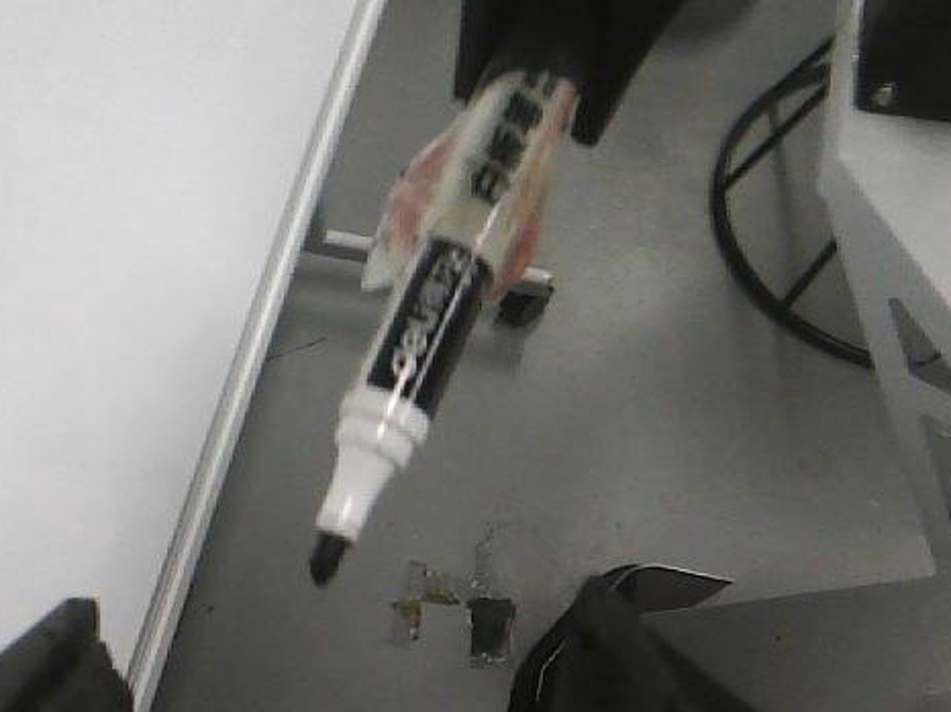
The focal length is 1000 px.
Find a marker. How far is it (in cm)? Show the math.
Pixel: (488, 188)
Edge pixels: (323, 583), (534, 73)
Size in the image = √((534 − 323)² + (583 − 73)²) = 552 px
True size ≈ 9.5 cm
Distance from the camera = focal length × true size / size in the image = 1000 × 9.5 / 552 = 17.2 cm
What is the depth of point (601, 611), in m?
0.110
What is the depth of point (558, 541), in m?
1.140
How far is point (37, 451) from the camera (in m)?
0.383
